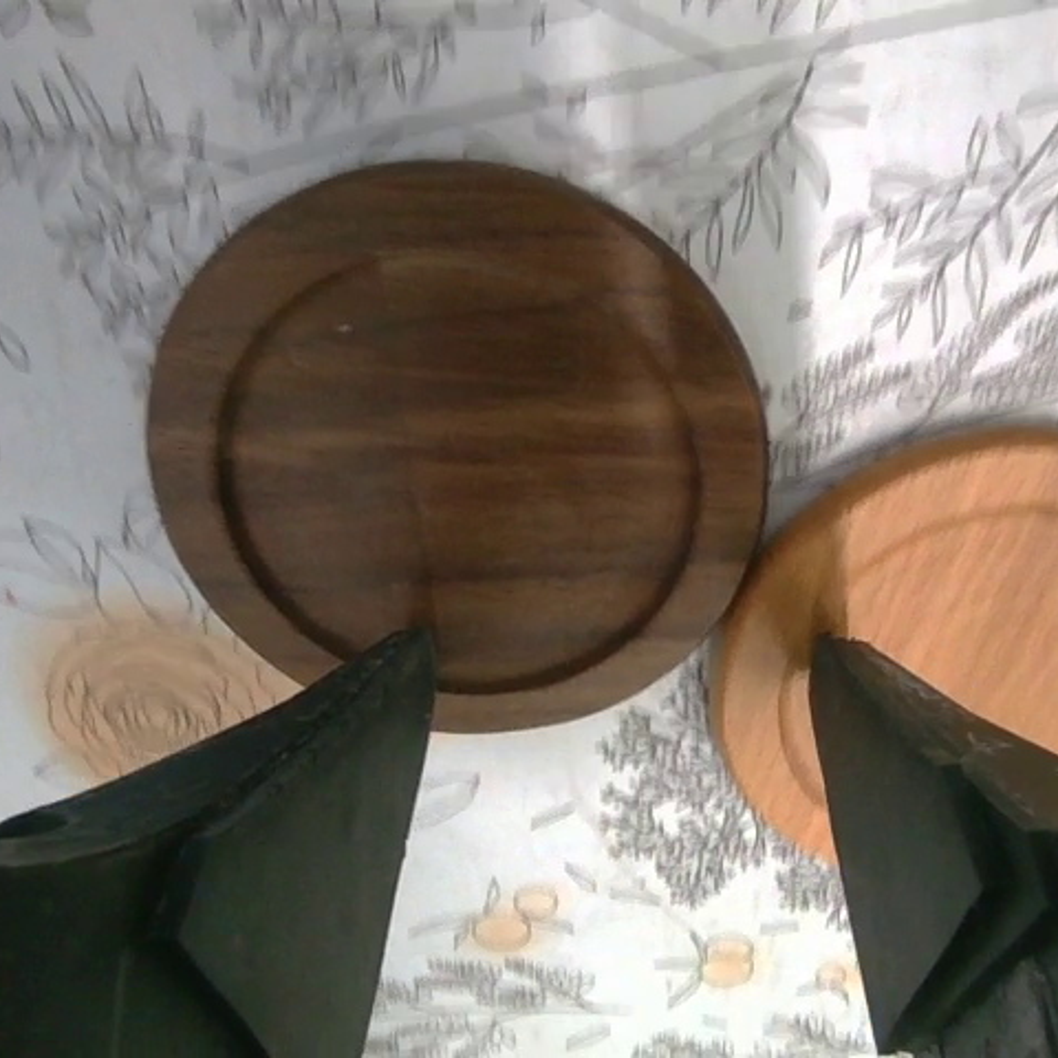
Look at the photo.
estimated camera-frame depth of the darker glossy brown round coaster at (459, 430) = 0.14m
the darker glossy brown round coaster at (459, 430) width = 0.09m
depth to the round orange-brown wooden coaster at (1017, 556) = 0.15m
